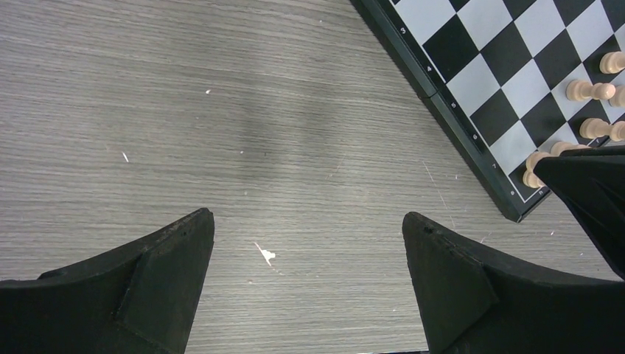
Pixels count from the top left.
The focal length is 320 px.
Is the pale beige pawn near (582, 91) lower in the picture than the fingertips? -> No.
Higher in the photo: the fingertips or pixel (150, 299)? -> In the photo, the fingertips appear higher than pixel (150, 299).
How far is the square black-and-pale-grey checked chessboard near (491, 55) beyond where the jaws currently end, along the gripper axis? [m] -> Along the tool axis, the square black-and-pale-grey checked chessboard near (491, 55) sits beyond the tool tip by 0.129 m.
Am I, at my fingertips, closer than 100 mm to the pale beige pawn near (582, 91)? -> No
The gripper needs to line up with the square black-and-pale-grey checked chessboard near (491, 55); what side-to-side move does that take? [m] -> Compared with the fingertips, the square black-and-pale-grey checked chessboard near (491, 55) sits off to the side by 0.130 m right.
